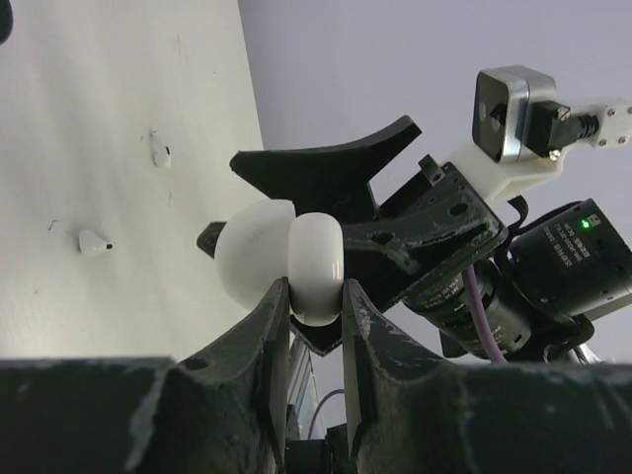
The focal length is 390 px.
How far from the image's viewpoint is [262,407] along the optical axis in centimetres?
7.2

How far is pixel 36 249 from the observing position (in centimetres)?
20.4

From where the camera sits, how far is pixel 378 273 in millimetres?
172

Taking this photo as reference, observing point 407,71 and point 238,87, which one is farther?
point 407,71

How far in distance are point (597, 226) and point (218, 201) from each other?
14.85 inches

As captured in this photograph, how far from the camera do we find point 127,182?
0.956 feet

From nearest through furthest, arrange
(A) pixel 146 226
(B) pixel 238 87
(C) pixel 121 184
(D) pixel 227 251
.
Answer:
(D) pixel 227 251 → (C) pixel 121 184 → (A) pixel 146 226 → (B) pixel 238 87

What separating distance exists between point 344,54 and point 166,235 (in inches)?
21.03

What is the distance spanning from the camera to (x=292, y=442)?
53.1 cm

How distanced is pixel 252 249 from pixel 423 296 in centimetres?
10.7

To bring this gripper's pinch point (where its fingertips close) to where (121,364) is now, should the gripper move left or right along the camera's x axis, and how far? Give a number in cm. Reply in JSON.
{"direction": "left", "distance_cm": 1.6}

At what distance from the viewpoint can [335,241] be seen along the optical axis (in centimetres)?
14.2

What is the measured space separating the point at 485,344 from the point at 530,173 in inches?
3.90

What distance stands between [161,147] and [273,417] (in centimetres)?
29.9

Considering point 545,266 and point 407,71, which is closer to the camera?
point 545,266

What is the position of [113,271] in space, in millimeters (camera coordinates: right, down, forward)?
(-144, 24, 263)

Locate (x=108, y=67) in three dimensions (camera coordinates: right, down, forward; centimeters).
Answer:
(-16.0, -12.6, 28.4)

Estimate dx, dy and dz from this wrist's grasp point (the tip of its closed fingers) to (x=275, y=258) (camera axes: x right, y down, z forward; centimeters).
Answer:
(-1.7, -1.0, 1.2)

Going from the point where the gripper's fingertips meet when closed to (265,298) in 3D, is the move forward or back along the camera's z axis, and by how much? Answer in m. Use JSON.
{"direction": "back", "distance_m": 0.029}

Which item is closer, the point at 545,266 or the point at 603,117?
the point at 603,117

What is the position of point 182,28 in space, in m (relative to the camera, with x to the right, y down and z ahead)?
(-0.155, -0.230, 0.421)

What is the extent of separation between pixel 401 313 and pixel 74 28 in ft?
2.27

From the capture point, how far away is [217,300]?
426 millimetres

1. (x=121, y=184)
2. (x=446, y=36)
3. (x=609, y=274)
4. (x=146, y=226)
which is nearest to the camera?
(x=609, y=274)

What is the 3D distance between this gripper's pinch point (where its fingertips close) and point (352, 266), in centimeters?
2.7

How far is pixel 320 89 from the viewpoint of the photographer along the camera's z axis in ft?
2.39

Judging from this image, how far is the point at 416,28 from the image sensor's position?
0.69m
